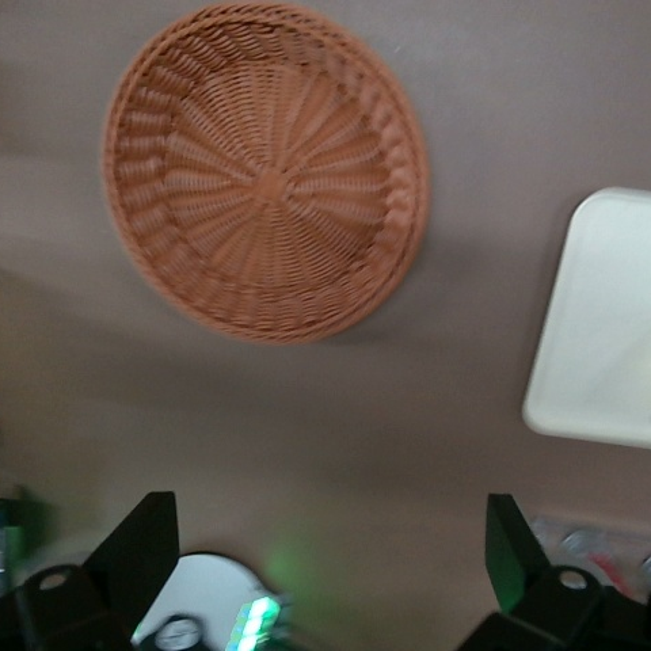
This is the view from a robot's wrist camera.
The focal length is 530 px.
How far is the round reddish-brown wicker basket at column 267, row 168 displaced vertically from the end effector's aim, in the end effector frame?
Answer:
Up by 150 mm.
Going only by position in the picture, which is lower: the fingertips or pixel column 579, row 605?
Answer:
Pixel column 579, row 605.
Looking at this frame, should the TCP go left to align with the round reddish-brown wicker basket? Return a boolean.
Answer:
True
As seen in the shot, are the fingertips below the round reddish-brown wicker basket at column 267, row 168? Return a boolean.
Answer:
True.
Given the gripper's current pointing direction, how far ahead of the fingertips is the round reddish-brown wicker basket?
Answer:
About 365 mm.
